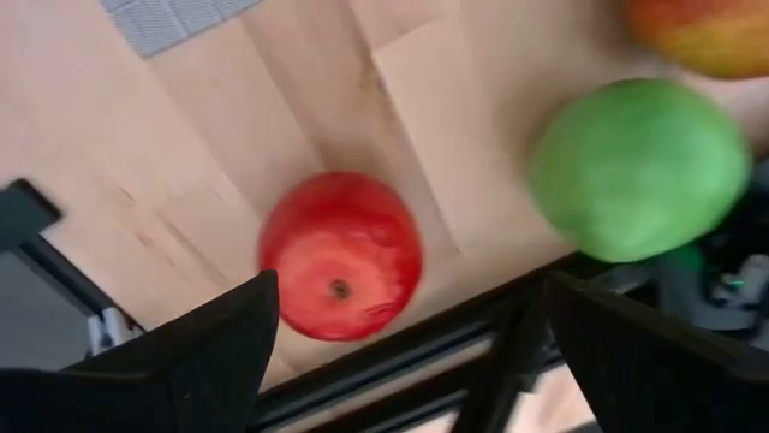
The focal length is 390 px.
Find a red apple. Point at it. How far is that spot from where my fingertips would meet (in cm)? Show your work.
Where the fingertips would meet: at (421, 286), depth ≈ 10.9 cm
Red apple: at (340, 254), depth ≈ 16.6 cm
Forward = object depth − fingertip depth = 16.6 − 10.9 = 5.7 cm
Right of the fingertips ≈ -2.9 cm
Down from the fingertips ≈ -0.4 cm
Straight-line distance = √(forward² + right² + down²) = √(5.7² + (-2.9)² + (-0.4)²) = 6.4 cm
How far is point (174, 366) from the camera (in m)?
0.060
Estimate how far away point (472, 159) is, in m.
0.208
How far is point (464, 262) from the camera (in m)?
0.239
